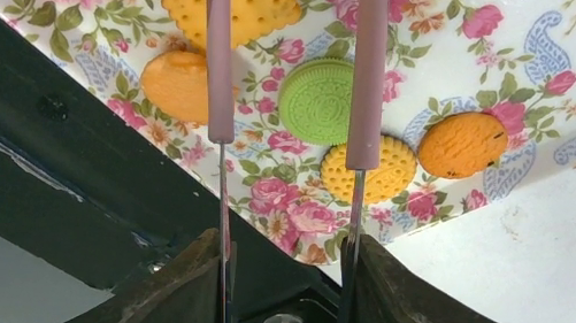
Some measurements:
Knock the green round into the orange round cookie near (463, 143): which way does the orange round cookie go on camera, right or left?
Answer: Right
To narrow the gap between the orange round cookie and the green round by nudging only the green round, which side of the green round do you touch, left or right, in the camera's view?
Answer: Left
